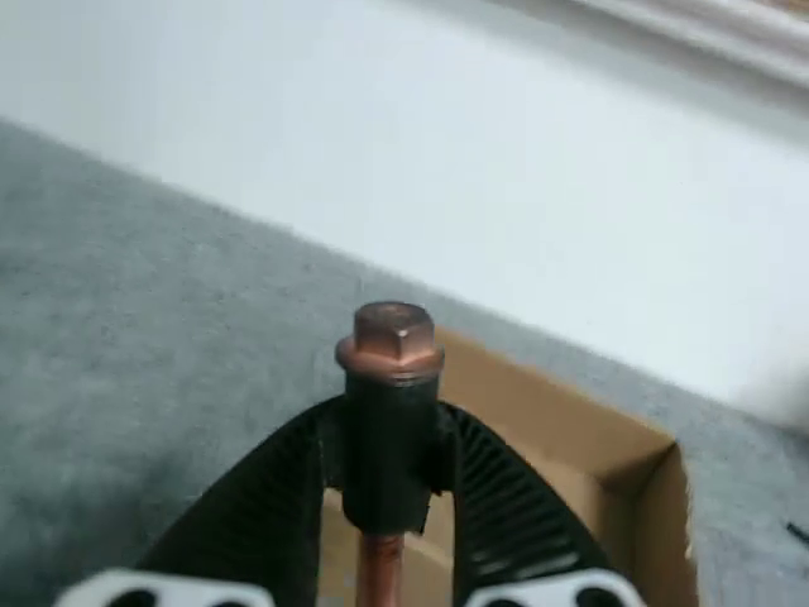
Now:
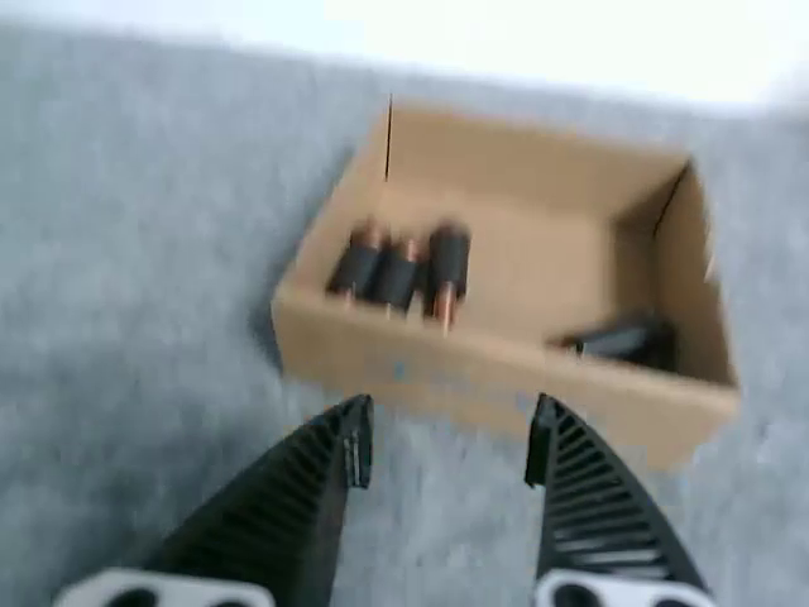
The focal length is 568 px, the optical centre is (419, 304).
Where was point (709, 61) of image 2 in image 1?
[694, 352]
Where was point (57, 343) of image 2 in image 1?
[80, 474]
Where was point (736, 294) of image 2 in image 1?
[704, 577]
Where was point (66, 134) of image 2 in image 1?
[139, 279]
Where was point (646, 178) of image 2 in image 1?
[634, 447]
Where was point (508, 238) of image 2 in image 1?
hidden
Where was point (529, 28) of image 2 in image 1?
[546, 289]
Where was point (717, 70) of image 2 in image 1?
[699, 361]
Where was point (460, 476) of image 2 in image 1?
out of view
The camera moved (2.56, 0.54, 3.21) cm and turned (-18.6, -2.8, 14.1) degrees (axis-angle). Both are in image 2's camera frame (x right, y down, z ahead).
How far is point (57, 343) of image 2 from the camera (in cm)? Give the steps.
Match in image 1: (80, 474)
Lens distortion: small
With the camera's turn undone = (80, 474) rotated by (18.6, 2.8, -14.1) degrees = (161, 352)
Disparity in x = 161 - 57 = 104 px
Pixels from centre = 161 - 419 = -258 px
Depth = (focal length * move right - pixels from centre * move ahead) / disparity = (568 * 2.56 - (-258) * 3.21) / 104 = (1454.08 - (-828.18)) / 104 = 2282.26 / 104 = 21.9 cm
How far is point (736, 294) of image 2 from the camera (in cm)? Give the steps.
Match in image 1: (704, 577)
Lens distortion: small
With the camera's turn undone = (704, 577) rotated by (18.6, 2.8, -14.1) degrees = (750, 306)
Disparity in x = 750 - 736 = 14 px
Pixels from centre = 750 - 419 = 331 px
Depth = (focal length * move right - pixels from centre * move ahead) / disparity = (568 * 2.56 - 331 * 3.21) / 14 = (1454.08 - 1062.51) / 14 = 391.57 / 14 = 28.0 cm
